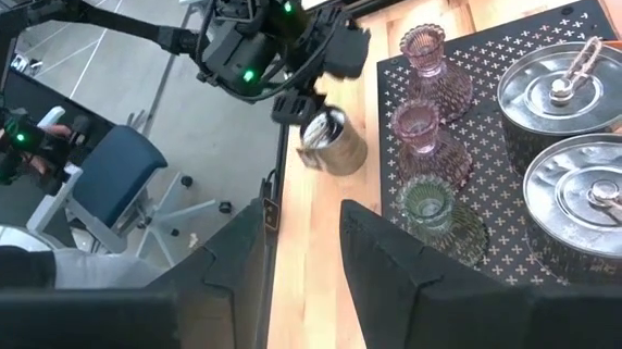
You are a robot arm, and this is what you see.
[request] How far ahead of your fingertips is the silver tin at pixel (572, 182), counting only the way the gripper faces? Measure in cm.
[reply] 9.8cm.
[request] Which way is the silver tin at pixel (572, 182) from the gripper, left or right?
[reply] Right.
